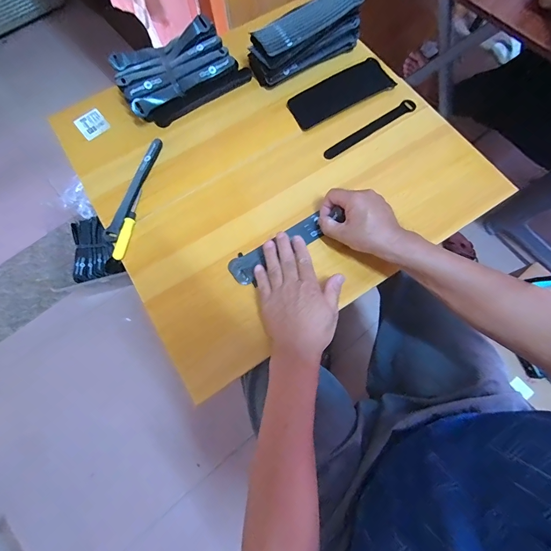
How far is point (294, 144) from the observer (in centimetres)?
53.2

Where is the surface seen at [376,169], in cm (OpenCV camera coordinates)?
(17.2, -18.0, 51.9)

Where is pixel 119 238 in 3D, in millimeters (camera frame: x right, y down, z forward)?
(-245, -58, 480)

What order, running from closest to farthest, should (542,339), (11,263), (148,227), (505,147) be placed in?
(542,339)
(148,227)
(505,147)
(11,263)

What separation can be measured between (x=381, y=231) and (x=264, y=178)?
21.0 centimetres

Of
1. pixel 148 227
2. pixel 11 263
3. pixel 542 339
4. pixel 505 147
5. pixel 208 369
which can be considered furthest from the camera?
pixel 11 263

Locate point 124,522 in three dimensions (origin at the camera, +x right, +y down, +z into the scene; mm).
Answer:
(-390, 641, 792)

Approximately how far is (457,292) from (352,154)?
0.288 m

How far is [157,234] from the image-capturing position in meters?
0.482

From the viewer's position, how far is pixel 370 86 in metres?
0.580

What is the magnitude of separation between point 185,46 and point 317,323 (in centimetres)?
53.9

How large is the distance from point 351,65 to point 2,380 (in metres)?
1.257

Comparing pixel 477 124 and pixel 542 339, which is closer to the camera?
pixel 542 339

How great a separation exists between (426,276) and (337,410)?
24.9 centimetres

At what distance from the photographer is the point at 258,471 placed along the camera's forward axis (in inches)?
12.37

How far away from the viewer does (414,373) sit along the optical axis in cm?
48.6

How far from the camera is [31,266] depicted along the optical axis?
40.35 inches

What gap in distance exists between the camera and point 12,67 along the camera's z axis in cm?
131.1

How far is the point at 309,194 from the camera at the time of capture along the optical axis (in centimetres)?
50.2

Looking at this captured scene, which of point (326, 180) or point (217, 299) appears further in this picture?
point (326, 180)

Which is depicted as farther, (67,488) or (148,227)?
(67,488)

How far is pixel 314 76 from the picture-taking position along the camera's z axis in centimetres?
57.4

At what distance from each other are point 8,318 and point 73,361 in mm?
231
